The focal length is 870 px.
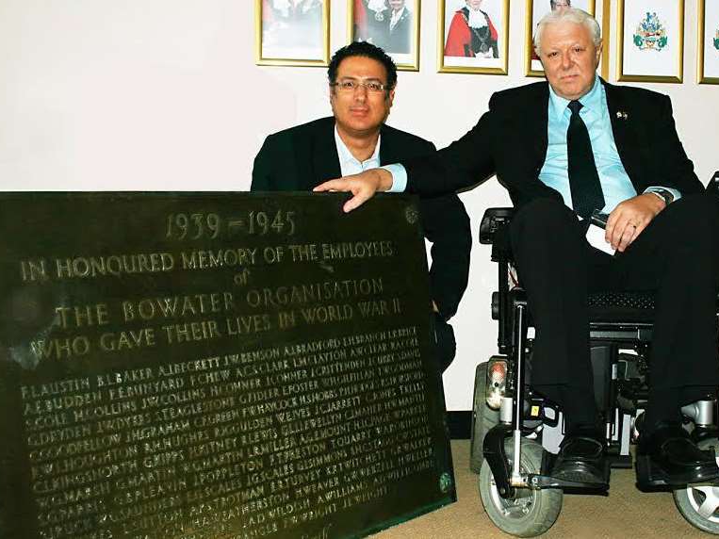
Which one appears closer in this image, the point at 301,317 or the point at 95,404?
the point at 95,404

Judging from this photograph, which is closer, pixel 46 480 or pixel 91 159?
pixel 46 480

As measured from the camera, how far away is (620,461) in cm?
249

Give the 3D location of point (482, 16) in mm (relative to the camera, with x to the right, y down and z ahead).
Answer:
(488, -1008, 3473)

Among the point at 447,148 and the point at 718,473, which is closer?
the point at 718,473

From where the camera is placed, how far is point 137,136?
11.0 feet

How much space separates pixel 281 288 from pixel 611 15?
84.9 inches

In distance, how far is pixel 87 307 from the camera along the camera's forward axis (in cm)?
180

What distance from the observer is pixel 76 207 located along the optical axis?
1.80 meters

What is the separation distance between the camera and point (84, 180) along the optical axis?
10.9 feet

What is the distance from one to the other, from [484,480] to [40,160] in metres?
2.02

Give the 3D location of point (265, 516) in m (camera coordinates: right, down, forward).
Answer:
(-0.22, 0.56, 1.99)

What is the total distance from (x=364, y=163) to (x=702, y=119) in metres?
1.56

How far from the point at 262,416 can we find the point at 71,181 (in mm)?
1700

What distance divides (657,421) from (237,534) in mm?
1093

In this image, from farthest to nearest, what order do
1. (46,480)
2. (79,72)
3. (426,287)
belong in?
(79,72) > (426,287) > (46,480)

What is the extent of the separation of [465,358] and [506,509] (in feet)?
3.94

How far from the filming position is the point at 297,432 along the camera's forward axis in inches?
81.7

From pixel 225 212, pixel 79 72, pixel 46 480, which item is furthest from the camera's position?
pixel 79 72

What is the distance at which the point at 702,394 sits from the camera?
7.25 feet

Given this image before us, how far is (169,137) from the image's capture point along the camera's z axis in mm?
3356

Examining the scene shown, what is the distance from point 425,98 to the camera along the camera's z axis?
3.50 m

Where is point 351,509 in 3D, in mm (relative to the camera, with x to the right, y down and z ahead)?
(-19, 591, 2151)
